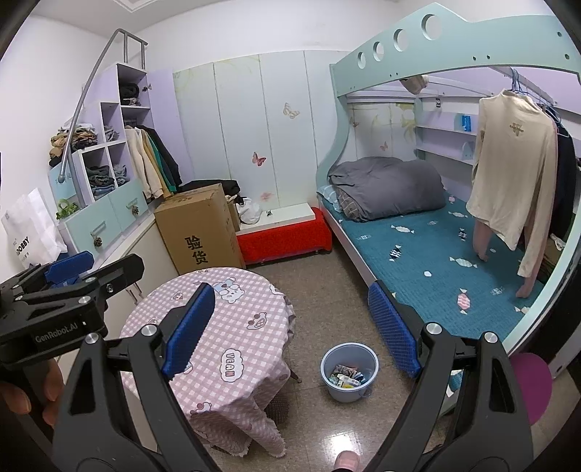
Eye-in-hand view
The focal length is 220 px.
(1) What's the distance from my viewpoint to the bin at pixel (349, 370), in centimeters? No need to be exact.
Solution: 88
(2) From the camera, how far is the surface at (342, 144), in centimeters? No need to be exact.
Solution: 194
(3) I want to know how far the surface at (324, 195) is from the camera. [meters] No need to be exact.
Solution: 1.99
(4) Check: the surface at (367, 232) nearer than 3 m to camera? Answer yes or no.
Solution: yes
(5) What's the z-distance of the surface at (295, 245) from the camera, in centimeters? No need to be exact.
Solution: 190
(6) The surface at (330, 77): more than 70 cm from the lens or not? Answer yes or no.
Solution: yes
